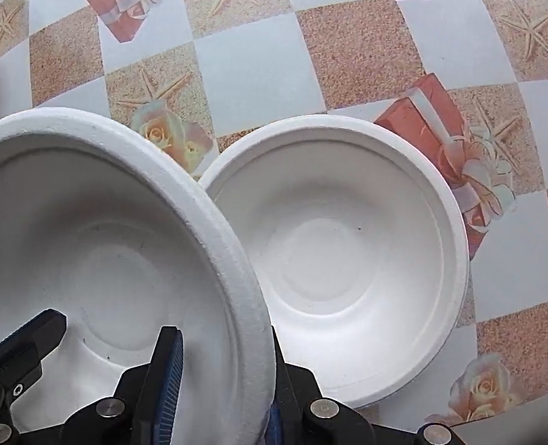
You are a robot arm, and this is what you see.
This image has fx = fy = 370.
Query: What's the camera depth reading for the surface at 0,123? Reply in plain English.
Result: Somewhere near 0.081 meters.
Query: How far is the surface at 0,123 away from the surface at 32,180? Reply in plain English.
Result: I'd say 0.027 meters.
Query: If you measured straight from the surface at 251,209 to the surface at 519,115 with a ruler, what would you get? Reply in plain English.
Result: Somewhere around 0.169 meters.
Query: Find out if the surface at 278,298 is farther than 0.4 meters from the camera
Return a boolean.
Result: False
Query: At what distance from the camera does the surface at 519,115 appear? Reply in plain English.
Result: Roughly 0.180 meters.
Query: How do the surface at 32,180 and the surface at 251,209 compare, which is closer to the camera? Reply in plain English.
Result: Looks like the surface at 32,180.
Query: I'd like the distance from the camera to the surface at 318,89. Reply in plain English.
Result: 0.194 meters or so.
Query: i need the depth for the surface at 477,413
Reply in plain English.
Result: The camera is 0.182 meters from the surface at 477,413.
